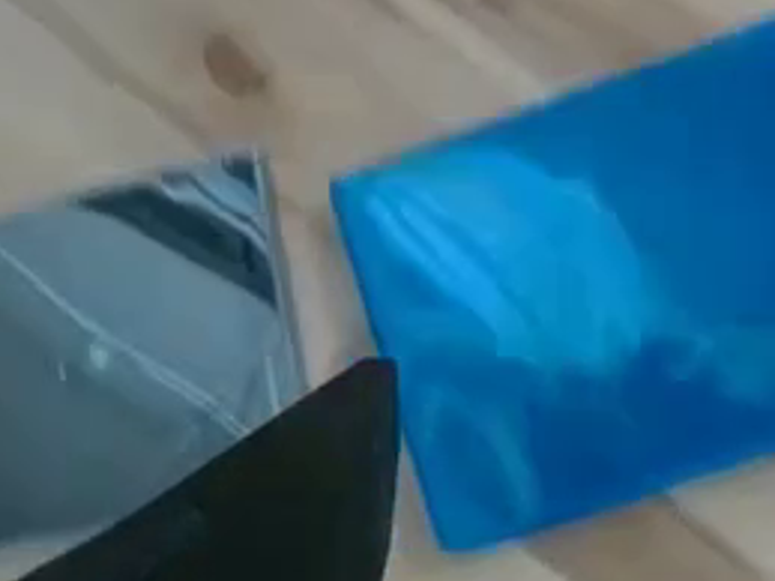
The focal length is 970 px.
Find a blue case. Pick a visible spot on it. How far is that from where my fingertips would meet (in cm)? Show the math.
Where the fingertips would meet: pixel (607, 395), depth ≈ 10.9 cm
Blue case: pixel (620, 253), depth ≈ 33.0 cm
Forward = object depth − fingertip depth = 33.0 − 10.9 = 22.1 cm
Right of the fingertips ≈ 2.6 cm
Down from the fingertips ≈ -1.1 cm
Straight-line distance = √(forward² + right² + down²) = √(22.1² + 2.6² + (-1.1)²) = 22.3 cm
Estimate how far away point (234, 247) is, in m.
0.358
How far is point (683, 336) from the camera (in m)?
0.323
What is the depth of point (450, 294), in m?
0.335
